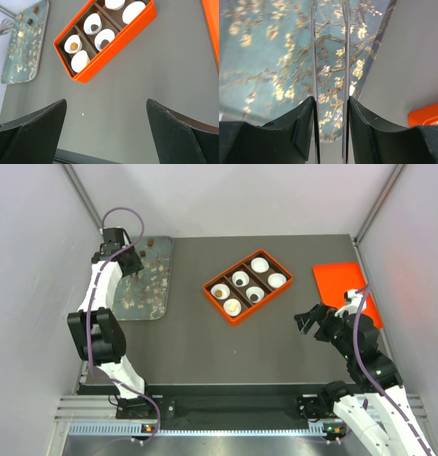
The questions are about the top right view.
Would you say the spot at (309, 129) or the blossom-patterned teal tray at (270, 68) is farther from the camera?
The blossom-patterned teal tray at (270, 68)
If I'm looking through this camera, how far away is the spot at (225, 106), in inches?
11.1 inches
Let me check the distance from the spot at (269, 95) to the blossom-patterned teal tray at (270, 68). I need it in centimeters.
5.9 centimeters
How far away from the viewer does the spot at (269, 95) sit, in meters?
0.288 meters
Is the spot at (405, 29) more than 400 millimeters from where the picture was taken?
Nope
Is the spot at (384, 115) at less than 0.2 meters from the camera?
Nope
